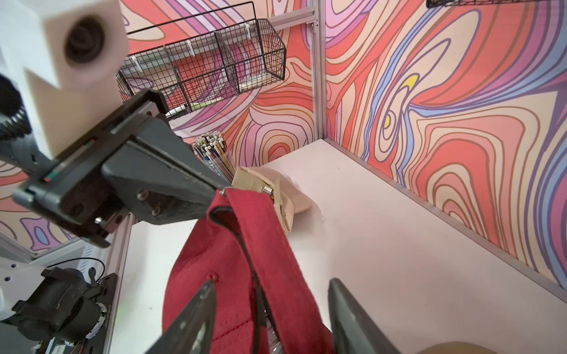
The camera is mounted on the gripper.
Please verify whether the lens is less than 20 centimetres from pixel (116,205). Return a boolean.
true
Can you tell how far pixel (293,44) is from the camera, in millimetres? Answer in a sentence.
Pixel (293,44) appears at a camera distance of 610 millimetres.
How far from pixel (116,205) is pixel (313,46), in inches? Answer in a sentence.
The 3D distance between pixel (313,46) and pixel (116,205) comes to 26.8 inches.
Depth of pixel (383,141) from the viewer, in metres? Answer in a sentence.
The estimated depth of pixel (383,141) from the camera is 0.559 metres.
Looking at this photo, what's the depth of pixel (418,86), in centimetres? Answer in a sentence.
In camera coordinates, pixel (418,86) has a depth of 42.5 centimetres.
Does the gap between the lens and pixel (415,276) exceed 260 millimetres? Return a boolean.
true
